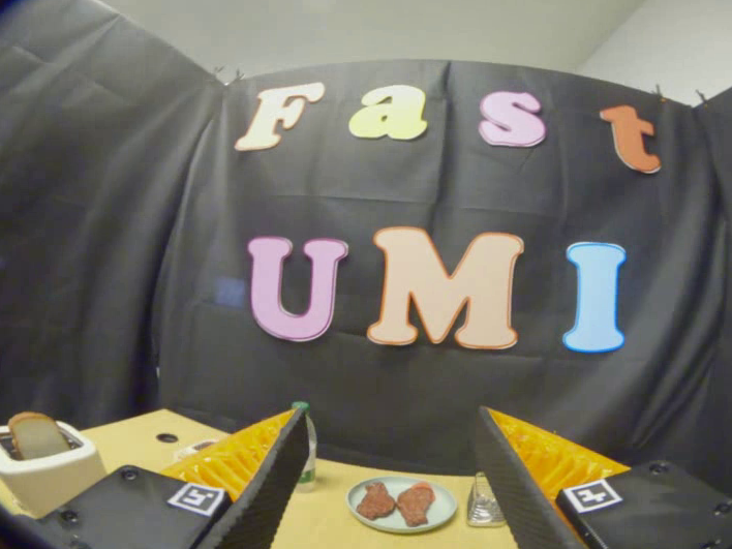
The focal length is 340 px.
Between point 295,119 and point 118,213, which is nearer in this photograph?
point 118,213

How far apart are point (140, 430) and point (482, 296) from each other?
90.4cm

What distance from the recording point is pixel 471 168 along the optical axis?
80.3cm

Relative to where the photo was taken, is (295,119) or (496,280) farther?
(295,119)

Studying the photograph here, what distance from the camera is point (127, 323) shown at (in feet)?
2.736

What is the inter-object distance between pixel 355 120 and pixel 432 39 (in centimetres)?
113.2

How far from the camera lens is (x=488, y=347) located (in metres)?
0.722

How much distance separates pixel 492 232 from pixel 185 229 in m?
0.908

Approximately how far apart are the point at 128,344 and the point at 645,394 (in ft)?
4.819

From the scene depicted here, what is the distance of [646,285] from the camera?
646mm

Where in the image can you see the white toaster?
[40, 473]

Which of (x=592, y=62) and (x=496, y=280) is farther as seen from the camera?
(x=592, y=62)

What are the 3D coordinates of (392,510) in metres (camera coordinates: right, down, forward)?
(0.032, 0.481, 0.462)

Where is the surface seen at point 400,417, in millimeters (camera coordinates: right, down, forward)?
(77, 396, 751)

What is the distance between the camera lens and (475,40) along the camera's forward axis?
138.4 centimetres

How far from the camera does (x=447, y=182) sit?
0.813 m

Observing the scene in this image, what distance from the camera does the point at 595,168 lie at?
2.366 ft

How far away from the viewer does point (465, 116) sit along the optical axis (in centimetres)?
83.3
